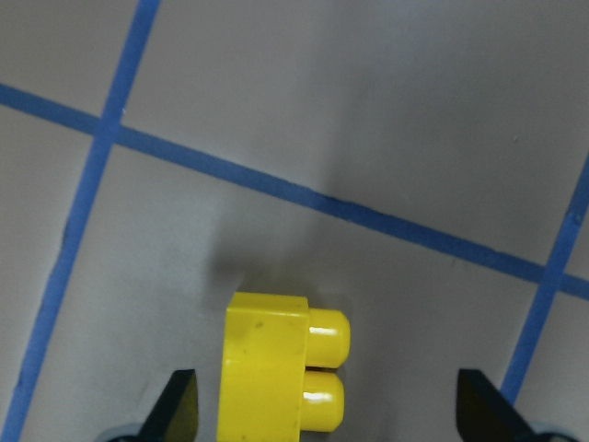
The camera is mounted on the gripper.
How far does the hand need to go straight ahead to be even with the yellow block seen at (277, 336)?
The yellow block seen at (277, 336): 1.2 in.
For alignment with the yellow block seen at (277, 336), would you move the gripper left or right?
Left, no doubt.
